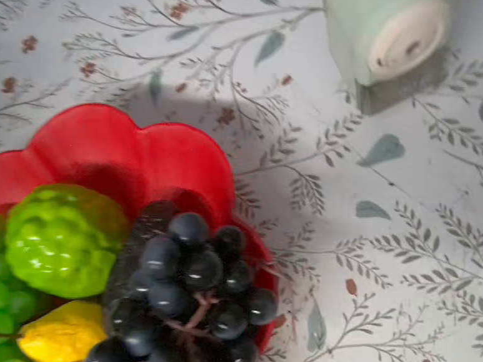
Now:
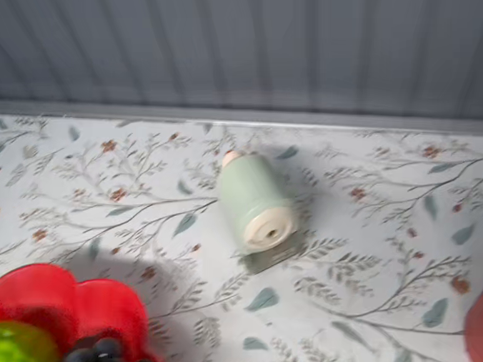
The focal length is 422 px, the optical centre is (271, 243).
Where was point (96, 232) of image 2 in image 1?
[156, 64]
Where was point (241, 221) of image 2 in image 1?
[365, 30]
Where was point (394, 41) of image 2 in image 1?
out of view
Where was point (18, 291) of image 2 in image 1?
[70, 141]
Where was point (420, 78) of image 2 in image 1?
out of view
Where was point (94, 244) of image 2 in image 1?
[155, 79]
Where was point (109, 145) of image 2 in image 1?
out of view
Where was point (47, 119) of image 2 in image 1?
out of view
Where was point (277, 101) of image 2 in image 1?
out of view
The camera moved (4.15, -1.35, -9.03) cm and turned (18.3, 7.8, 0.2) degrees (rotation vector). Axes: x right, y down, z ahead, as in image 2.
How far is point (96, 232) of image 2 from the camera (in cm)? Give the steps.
Same point in image 1: (156, 64)
Lens distortion: small, but non-square pixels can throw off triangulation
Depth ≈ 44.2 cm
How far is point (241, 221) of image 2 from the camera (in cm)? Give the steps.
Same point in image 1: (365, 30)
Lens distortion: small, but non-square pixels can throw off triangulation
Depth ≈ 33.0 cm
